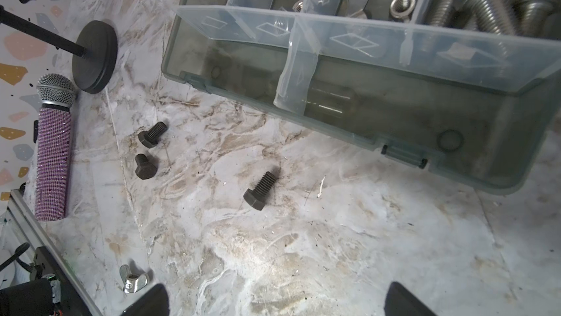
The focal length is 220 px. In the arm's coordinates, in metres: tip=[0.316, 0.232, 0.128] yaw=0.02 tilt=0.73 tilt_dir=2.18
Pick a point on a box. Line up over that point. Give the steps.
Box: at (410, 116)
Where the gripper would land: (334, 247)
Gap right in the image ≈ 0.062 m
Gap up in the image ≈ 0.099 m
Image right, in the arm's axes = (cos(yaw), sin(yaw)) = (cos(0.02), sin(0.02)) = (1.000, 0.020)
Image up, in the arm's axes = (-sin(yaw), cos(yaw)) = (-0.020, 1.000)
Move = gap right * image right + gap up * image up = 0.062 * (1.000, 0.020) + 0.099 * (-0.020, 1.000) = (0.060, 0.100) m
Target = tip + move = (0.316, 0.232) + (0.060, 0.100) = (0.376, 0.332) m
Distance to move = sqrt(0.060^2 + 0.100^2) = 0.117 m
Already lined up (within 0.02 m)? 0.117 >= 0.02, so no
